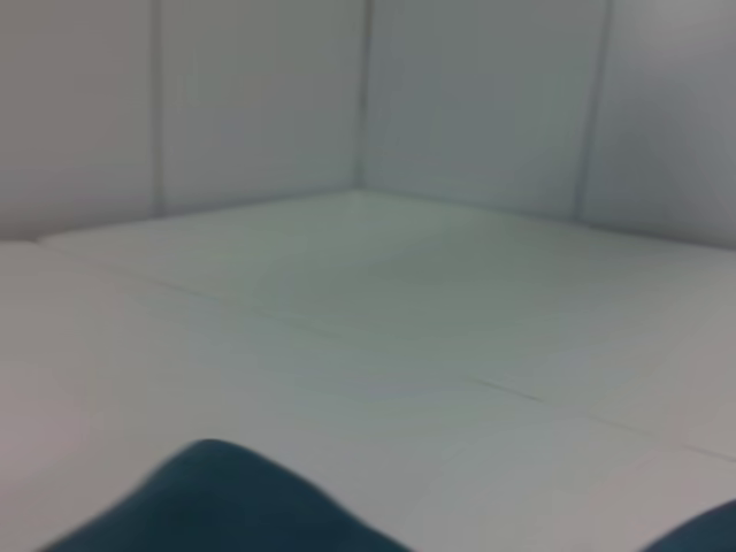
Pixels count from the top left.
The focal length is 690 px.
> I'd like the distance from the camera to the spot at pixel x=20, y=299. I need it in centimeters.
Along the camera's viewing axis, the spot at pixel x=20, y=299 is 56.3 cm out.
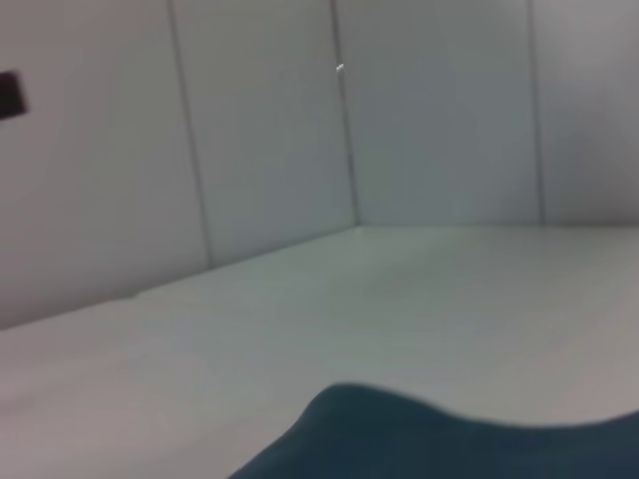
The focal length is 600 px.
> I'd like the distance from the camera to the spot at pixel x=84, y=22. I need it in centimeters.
Along the camera's viewing axis, the spot at pixel x=84, y=22 is 84.1 cm out.
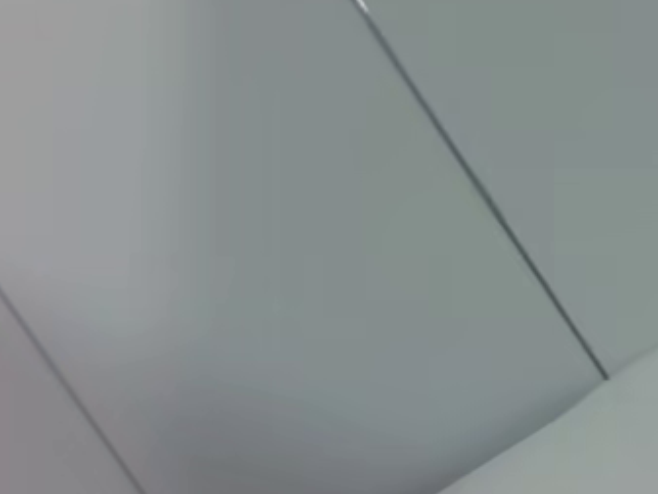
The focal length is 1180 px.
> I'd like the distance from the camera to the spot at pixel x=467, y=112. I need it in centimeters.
Along the camera's viewing axis, the spot at pixel x=467, y=112 is 88.4 cm out.
